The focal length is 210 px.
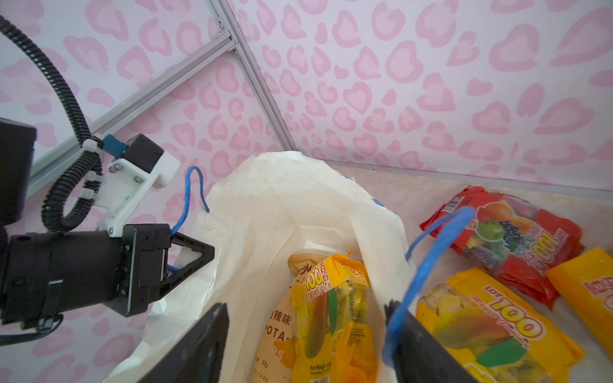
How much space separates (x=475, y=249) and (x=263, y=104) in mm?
623

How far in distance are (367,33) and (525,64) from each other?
0.257 m

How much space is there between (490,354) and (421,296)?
117 millimetres

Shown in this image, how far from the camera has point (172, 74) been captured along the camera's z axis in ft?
1.497

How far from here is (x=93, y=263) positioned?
163mm

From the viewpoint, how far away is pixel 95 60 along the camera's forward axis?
39.2cm

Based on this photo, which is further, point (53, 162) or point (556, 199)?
point (556, 199)

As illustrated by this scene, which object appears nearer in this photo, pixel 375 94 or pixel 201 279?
pixel 201 279

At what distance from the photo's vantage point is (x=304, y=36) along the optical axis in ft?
1.583

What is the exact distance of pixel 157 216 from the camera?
517mm

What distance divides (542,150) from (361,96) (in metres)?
0.353

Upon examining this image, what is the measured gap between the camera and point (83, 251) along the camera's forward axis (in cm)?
16.2

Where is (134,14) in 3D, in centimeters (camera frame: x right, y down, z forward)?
(-33.5, -32.9, 42.2)

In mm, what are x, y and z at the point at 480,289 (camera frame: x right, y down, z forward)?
(252, 130, 306)

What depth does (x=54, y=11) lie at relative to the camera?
349 mm

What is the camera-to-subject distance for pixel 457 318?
0.292m

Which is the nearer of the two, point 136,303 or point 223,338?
point 223,338

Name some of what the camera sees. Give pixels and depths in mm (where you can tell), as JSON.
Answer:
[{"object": "yellow mango packet", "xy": [331, 298]}, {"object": "pale potato-snack packet", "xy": [275, 331], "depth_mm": 350}, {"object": "blue cord handle", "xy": [428, 265]}]
